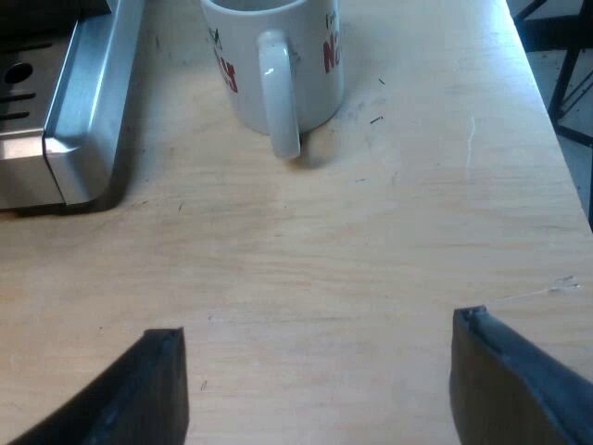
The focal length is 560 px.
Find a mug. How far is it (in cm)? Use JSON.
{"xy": [278, 64], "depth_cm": 30.5}
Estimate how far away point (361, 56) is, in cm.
41.4
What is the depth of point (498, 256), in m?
0.31
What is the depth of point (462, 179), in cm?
34.2
